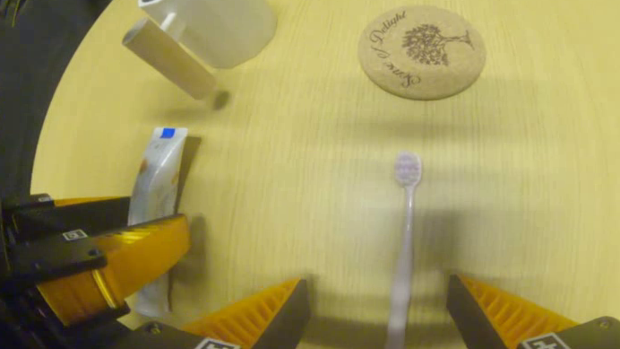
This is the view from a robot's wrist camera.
| the surface at (517, 109)-the surface at (147, 164) closer to camera | the surface at (517, 109) |
| spatial distance the surface at (466, 213) to the surface at (383, 274) | 61 mm |
| measured depth of the surface at (383, 274) | 149 mm |
| range to the surface at (403, 209) | 153 mm |
| camera-to-surface at (466, 213) distance | 140 mm |
| camera range to the surface at (495, 216) | 134 mm |
| the surface at (319, 48) z-depth | 195 mm |
